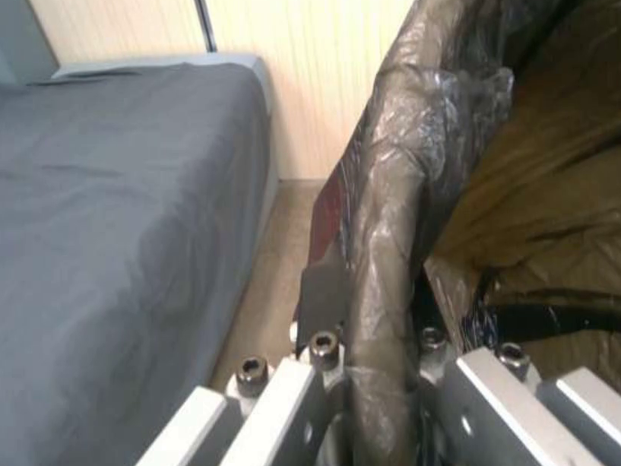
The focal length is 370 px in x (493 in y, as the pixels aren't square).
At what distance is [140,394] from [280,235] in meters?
0.512

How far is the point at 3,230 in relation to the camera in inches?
20.55

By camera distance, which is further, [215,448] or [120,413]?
[120,413]

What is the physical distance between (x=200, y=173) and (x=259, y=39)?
37.1cm

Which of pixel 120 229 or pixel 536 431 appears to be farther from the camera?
pixel 120 229

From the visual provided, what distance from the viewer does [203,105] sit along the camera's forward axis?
2.255 ft

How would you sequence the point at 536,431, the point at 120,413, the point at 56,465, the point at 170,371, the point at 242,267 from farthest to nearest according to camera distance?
the point at 242,267 → the point at 170,371 → the point at 120,413 → the point at 56,465 → the point at 536,431

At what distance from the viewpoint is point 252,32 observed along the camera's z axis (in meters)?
0.834

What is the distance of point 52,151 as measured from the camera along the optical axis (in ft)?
2.148

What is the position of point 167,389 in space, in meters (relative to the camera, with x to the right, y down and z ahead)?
(-0.180, 0.149, 0.474)

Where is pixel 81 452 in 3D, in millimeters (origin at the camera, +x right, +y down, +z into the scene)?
(-217, 156, 356)

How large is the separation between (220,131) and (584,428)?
2.061ft

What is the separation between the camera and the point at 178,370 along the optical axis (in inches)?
19.50

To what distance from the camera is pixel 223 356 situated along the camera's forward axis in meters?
0.721

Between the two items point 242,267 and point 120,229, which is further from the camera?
point 242,267

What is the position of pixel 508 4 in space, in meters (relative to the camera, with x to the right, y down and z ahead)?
(0.073, -0.063, 0.136)

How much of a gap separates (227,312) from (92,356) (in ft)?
0.841

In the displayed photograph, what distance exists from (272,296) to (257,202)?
15.3cm

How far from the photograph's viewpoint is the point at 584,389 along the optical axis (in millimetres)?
80

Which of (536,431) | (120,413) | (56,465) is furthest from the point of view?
(120,413)

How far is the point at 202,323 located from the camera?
0.554 meters

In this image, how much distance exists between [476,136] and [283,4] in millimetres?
751

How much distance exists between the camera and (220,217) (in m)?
0.610
